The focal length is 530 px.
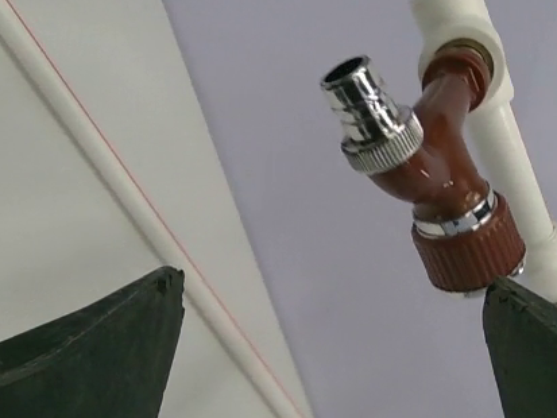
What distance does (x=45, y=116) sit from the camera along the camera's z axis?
20.91 inches

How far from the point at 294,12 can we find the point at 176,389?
1.655 ft

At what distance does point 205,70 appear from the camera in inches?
31.46

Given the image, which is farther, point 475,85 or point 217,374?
point 217,374

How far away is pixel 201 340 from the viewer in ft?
1.999

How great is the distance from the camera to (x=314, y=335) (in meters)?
0.771

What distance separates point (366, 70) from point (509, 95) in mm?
151

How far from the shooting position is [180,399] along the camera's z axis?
1.795 ft

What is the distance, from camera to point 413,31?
66.4cm

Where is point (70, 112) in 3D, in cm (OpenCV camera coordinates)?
(-20.1, -9.4, 54.2)

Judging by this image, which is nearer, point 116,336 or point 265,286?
point 116,336

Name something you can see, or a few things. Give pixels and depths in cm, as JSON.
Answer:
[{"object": "faucet", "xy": [440, 155], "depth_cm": 16.1}]

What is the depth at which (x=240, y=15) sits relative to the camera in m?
0.766

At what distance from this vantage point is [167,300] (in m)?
0.140

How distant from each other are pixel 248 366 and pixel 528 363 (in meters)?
0.578

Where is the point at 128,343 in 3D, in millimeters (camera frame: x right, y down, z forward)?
(-31, 28, 115)

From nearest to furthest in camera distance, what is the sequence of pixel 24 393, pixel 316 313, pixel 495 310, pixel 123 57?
pixel 24 393 < pixel 495 310 < pixel 123 57 < pixel 316 313

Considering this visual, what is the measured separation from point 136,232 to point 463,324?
424 mm
